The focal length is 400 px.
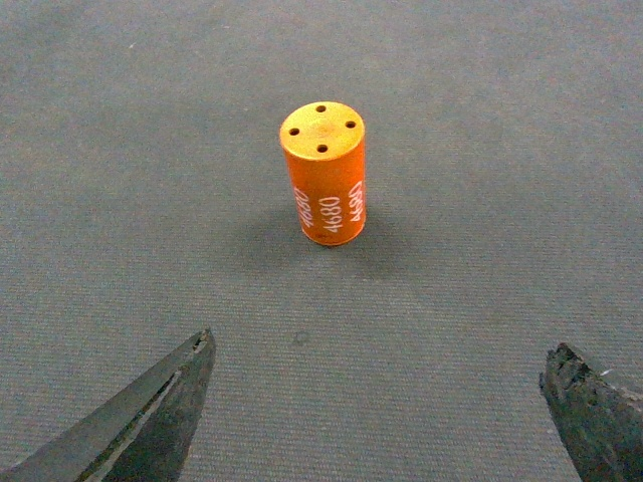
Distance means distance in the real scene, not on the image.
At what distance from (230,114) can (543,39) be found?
29.8 centimetres

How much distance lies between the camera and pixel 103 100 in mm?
362

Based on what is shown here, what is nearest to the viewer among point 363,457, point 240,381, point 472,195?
point 363,457

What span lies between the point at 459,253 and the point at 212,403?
16.7cm

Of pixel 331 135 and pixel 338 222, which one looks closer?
pixel 331 135

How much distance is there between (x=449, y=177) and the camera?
0.28 metres

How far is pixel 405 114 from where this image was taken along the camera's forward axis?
32.3cm

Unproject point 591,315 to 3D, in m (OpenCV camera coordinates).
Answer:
(0.145, 0.038, 0.218)

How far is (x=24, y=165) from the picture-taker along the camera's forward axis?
319 mm

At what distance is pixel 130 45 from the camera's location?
41.2 centimetres

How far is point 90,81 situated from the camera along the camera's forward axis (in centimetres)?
38.0

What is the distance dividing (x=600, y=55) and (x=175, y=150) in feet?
1.23

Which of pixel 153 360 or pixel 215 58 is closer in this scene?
pixel 153 360

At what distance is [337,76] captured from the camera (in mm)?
358

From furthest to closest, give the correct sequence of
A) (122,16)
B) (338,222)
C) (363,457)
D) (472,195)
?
1. (122,16)
2. (472,195)
3. (338,222)
4. (363,457)

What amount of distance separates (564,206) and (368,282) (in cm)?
14.1

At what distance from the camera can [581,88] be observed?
0.33m

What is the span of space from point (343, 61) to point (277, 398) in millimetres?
304

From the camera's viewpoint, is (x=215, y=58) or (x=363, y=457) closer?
(x=363, y=457)

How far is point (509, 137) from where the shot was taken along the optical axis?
300 mm

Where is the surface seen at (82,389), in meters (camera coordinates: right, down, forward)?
(-0.135, 0.078, 0.216)

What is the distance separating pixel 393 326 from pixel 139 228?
0.18 m

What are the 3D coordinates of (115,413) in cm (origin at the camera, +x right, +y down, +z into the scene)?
(-3.8, 3.0, 7.1)
